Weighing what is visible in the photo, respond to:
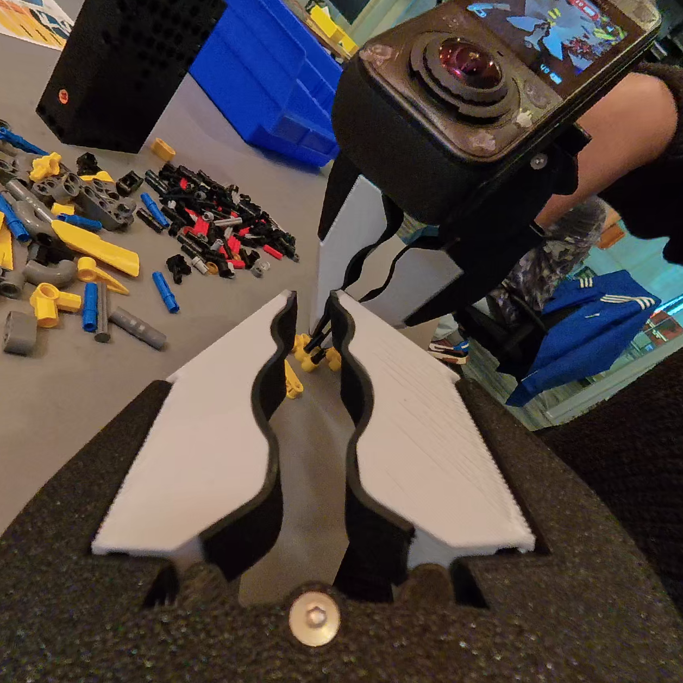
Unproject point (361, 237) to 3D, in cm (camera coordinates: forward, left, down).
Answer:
(21.0, -0.9, -5.1)

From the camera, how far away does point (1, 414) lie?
0.419ft

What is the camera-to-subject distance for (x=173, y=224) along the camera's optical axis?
253 millimetres

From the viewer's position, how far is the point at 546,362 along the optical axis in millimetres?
2026

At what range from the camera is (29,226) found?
0.171 meters

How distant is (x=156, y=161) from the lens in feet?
0.954

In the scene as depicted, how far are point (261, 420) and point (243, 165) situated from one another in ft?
1.232

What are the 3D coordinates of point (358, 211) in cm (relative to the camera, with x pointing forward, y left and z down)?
(20.5, -0.7, -6.1)

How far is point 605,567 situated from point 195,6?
0.923ft

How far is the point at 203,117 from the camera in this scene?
0.406 meters

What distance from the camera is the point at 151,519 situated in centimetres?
6.6

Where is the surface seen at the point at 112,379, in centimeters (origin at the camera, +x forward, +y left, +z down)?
(16.3, 8.9, 1.4)

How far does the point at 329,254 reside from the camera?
0.224m

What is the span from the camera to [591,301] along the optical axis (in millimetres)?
2063
